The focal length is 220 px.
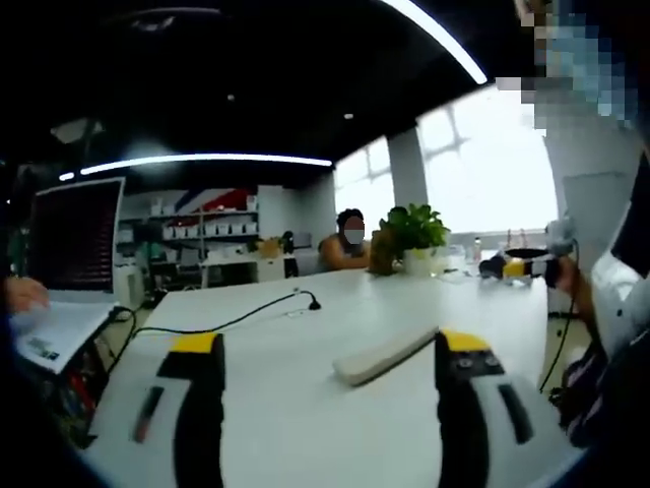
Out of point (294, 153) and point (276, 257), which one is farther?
point (294, 153)

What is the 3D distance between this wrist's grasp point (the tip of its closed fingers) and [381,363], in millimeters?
212

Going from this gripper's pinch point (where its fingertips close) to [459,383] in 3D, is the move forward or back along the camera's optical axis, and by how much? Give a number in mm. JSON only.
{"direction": "back", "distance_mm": 68}

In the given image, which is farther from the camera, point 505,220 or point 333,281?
point 505,220

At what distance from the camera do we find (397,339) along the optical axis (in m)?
0.334

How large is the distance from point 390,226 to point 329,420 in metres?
1.022

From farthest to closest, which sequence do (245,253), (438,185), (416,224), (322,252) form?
(245,253), (438,185), (322,252), (416,224)

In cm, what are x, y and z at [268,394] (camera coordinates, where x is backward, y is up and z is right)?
(-23.0, -21.3, -8.7)

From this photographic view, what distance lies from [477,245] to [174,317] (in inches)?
62.10

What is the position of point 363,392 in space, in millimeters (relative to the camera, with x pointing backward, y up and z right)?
(-232, -204, 43)

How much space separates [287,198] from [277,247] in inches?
110.60

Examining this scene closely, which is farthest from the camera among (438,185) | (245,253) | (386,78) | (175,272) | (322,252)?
(175,272)

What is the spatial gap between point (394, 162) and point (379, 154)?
1.465 feet

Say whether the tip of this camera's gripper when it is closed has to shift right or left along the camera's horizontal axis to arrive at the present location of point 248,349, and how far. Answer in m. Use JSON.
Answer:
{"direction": "left", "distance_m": 0.166}

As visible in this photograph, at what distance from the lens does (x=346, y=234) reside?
1.652 meters

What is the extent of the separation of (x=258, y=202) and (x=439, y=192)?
13.584ft

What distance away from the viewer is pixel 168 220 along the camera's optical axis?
382.3cm

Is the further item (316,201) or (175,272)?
(316,201)

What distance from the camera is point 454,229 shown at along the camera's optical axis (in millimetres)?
2470

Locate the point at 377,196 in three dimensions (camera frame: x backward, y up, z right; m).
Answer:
(-3.644, 0.792, 0.814)

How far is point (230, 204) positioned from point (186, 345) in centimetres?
532.8

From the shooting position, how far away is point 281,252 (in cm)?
316.9

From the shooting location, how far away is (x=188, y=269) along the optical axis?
387.9cm

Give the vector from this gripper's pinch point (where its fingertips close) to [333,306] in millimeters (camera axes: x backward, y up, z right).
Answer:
(-527, -154, 10)

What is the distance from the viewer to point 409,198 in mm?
3028

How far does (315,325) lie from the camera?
19.53 inches

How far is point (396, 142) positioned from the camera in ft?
10.226
